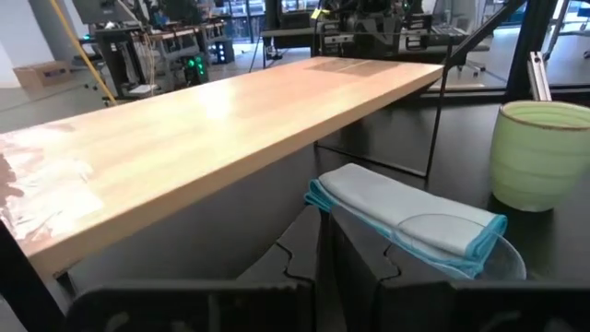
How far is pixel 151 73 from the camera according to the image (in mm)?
4049

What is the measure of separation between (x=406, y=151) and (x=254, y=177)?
0.247 meters

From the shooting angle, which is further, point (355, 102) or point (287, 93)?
point (287, 93)

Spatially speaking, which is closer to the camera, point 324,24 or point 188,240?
point 188,240

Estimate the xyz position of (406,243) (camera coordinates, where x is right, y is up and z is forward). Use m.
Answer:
(0.103, -0.071, 0.282)

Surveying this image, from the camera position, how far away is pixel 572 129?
0.889 ft

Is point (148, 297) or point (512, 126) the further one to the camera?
point (512, 126)

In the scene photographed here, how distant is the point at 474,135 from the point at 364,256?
0.544m

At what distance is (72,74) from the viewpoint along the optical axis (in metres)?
4.794

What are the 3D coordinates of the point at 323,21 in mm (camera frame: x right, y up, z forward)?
(41, 238, 480)

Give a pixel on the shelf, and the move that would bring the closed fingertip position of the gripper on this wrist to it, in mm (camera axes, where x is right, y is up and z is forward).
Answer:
[230, 129], offset (-56, 47, 98)

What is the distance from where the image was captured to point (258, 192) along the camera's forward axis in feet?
1.350

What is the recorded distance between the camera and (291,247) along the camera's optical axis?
0.236ft

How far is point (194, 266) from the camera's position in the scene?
0.298m

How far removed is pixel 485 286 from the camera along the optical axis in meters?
0.035

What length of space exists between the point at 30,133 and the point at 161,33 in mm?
4250

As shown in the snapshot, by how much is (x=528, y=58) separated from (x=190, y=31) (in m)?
4.083

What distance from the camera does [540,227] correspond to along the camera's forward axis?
0.306 meters
